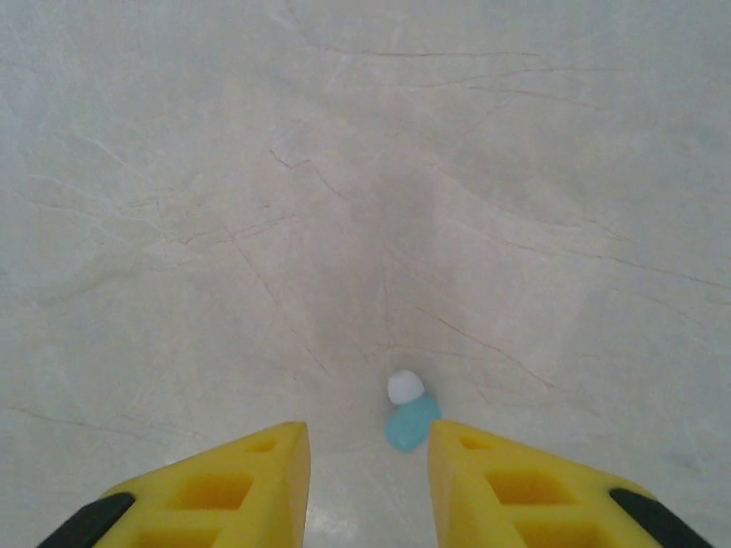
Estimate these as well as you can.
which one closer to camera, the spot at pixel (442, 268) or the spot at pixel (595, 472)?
spot at pixel (595, 472)

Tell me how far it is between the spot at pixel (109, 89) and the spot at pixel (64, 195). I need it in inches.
1.6

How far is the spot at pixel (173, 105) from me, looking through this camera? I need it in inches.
6.0

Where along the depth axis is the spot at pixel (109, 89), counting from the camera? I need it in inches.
6.0

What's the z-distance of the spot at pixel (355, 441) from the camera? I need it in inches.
6.5

